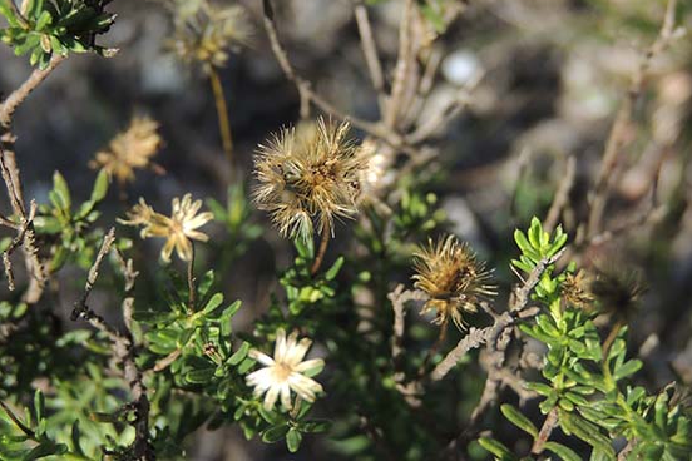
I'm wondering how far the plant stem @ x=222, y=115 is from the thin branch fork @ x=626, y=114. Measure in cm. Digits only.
9.6

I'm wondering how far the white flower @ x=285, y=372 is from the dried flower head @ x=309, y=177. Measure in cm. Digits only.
3.5

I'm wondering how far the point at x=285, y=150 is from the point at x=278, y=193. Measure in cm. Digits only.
0.8

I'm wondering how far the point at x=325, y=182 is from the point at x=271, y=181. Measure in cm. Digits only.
1.0

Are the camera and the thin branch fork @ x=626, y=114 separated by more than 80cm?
nope

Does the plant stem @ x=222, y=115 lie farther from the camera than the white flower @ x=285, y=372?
yep

